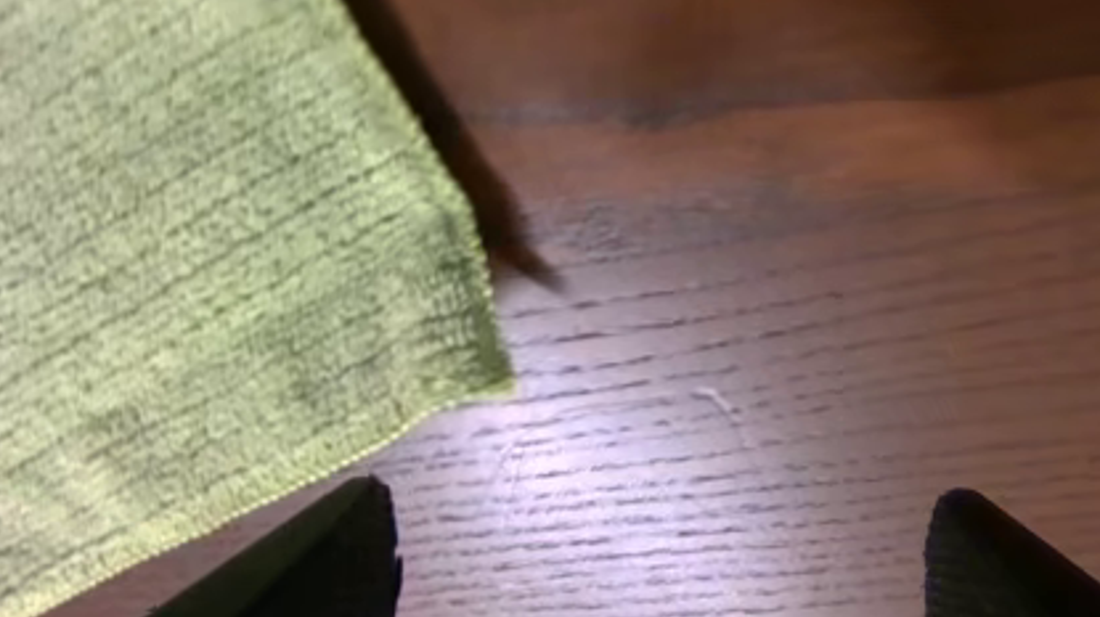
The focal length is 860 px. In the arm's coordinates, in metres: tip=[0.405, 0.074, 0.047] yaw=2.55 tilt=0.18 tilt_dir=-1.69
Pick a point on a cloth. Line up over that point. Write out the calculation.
Cloth: at (56, 186)
Going straight down, the gripper lands at: (687, 348)
Offset right in the picture ≈ -0.108 m
Offset up in the picture ≈ 0.028 m
Picture right, in the arm's axes = (cos(yaw), sin(yaw)) = (cos(2.55), sin(2.55)) = (-0.830, 0.558)
Picture up, in the arm's axes = (-sin(yaw), cos(yaw)) = (-0.558, -0.830)
Move = offset right × picture right + offset up × picture up = -0.108 × (-0.830, 0.558) + 0.028 × (-0.558, -0.830) = (0.074, -0.084) m
New position = tip + move = (0.405, 0.074) + (0.074, -0.084) = (0.479, -0.010) m
Length of the move = √(0.074² + (-0.084)²) = 0.112 m
Lined up already (within 0.02 m)? 0.112 ≥ 0.02, so no
